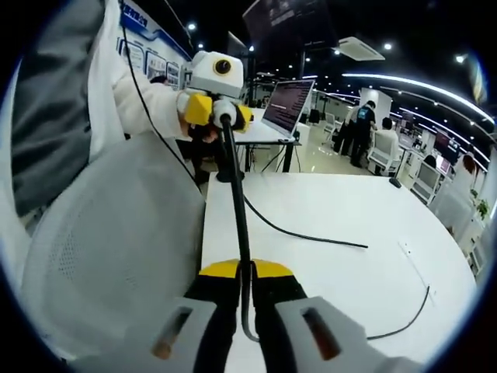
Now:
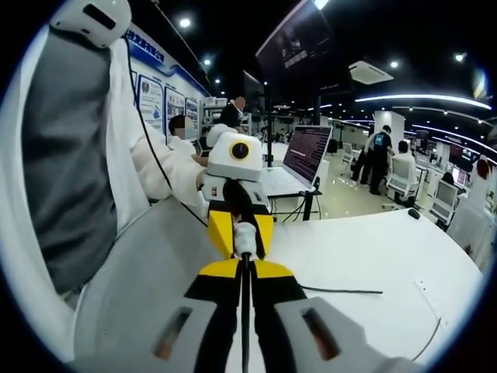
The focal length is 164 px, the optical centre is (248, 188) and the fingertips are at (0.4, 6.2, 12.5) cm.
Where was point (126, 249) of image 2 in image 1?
[96, 174]
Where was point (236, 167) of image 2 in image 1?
[218, 81]
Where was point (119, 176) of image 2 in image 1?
[98, 103]
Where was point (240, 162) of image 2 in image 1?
[222, 77]
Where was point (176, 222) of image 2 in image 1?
[152, 158]
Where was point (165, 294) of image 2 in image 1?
[135, 232]
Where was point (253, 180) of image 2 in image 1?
[233, 97]
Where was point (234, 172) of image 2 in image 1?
[216, 86]
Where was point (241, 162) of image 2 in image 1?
[223, 77]
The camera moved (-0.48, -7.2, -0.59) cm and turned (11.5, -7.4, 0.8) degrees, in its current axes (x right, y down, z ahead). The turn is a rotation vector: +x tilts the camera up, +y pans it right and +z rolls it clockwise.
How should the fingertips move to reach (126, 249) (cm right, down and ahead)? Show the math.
In image 1: (96, 174)
Lens distortion: too large to triangulate
Estimated depth ≈ 18.2 cm
Right of the camera ≈ -18.2 cm
Down from the camera ≈ 9.1 cm
From the fingertips = (right, down, depth) − fingertips = (-18.2, 9.1, 18.2) − (0.4, 6.2, 12.5) = (-18.6, 2.9, 5.7) cm
Would closing now pinch that exact spot? no
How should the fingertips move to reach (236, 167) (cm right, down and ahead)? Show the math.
In image 1: (218, 81)
Lens distortion: too large to triangulate
Estimated depth ≈ 21.6 cm
Right of the camera = (x − centre x) × depth ÷ focal length = (236 − 248) × 21.6 ÷ 164 = -1.6 cm
Down from the camera = (y − centre y) × depth ÷ focal length = (167 − 188) × 21.6 ÷ 164 = -2.8 cm
From the fingertips = (right, down, depth) − fingertips = (-1.6, -2.8, 21.6) − (0.4, 6.2, 12.5) = (-2.0, -9.0, 9.1) cm
Would closing now pinch that exact spot? no
